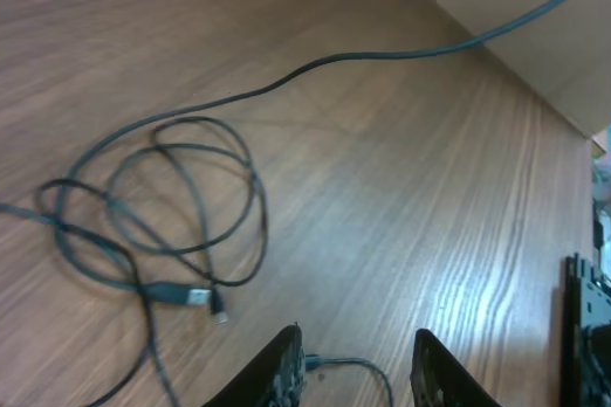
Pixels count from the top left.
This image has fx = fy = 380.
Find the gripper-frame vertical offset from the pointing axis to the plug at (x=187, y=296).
4.2 in down

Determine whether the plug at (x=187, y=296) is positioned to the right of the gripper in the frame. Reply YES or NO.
NO

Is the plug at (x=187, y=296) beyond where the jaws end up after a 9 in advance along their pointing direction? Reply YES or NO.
NO

